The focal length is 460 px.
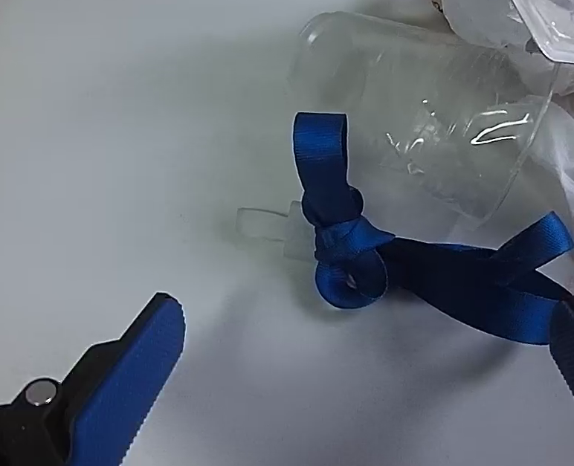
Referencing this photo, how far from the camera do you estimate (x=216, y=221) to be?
0.572 ft

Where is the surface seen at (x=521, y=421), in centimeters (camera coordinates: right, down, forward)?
(7.4, 6.6, 12.7)

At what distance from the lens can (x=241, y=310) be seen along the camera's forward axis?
15.8cm

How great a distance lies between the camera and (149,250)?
0.565 ft

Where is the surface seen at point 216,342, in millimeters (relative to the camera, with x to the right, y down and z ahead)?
(-25, 38, 154)

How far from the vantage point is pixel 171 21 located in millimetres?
235

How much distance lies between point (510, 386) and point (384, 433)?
45 millimetres

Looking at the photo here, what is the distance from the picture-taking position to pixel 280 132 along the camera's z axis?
190 mm

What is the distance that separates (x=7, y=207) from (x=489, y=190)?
0.688ft

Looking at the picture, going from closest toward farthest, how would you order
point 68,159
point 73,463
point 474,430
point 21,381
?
point 73,463 < point 474,430 < point 21,381 < point 68,159

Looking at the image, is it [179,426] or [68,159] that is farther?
[68,159]

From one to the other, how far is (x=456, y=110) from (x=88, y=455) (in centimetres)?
15.2

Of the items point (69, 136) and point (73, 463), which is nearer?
point (73, 463)

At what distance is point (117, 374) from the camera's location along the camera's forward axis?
0.282ft

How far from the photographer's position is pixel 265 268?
0.164 meters

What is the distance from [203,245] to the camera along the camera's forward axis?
0.560 ft

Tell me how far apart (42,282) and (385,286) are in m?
0.138

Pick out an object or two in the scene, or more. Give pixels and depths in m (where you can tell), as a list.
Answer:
- white table [34,131]: 0.210 m
- knotted blue strap [367,251]: 0.144 m
- clear plastic bottle [411,88]
